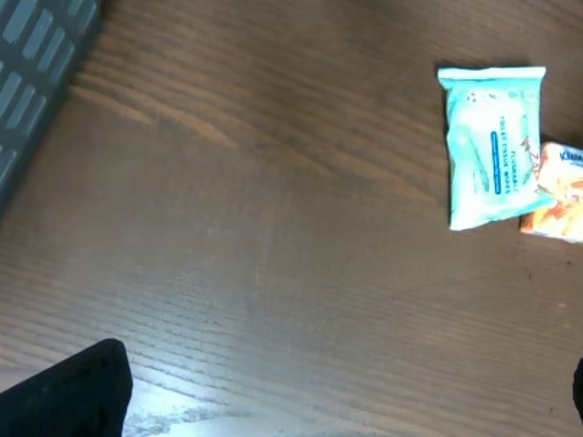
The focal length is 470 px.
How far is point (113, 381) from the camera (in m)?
0.09
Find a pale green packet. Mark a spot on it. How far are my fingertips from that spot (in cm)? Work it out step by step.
Where the fingertips would meet: at (345, 367), depth ≈ 9.5 cm
Pale green packet: at (492, 94), depth ≈ 36.9 cm
Forward = object depth - fingertip depth = 36.9 - 9.5 = 27.4 cm
Right of the fingertips ≈ 11.3 cm
Down from the fingertips ≈ -11.8 cm
Total distance = sqrt(forward^2 + right^2 + down^2) = sqrt(27.4^2 + 11.3^2 + (-11.8)^2) = 31.9 cm
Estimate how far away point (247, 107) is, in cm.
35.2
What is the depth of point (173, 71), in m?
0.34
